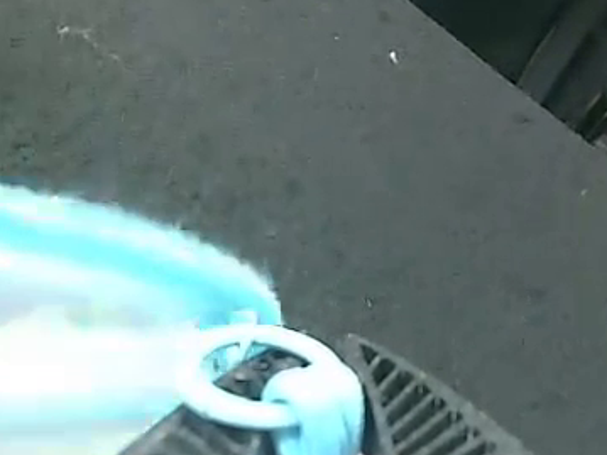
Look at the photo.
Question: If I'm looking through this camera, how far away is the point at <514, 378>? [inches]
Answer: 14 in.

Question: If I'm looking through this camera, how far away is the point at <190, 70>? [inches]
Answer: 16 in.

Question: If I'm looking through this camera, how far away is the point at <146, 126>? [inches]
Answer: 15 in.

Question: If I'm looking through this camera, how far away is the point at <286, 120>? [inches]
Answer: 16 in.

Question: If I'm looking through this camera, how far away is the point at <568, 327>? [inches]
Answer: 15 in.

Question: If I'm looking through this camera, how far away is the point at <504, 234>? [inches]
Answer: 16 in.

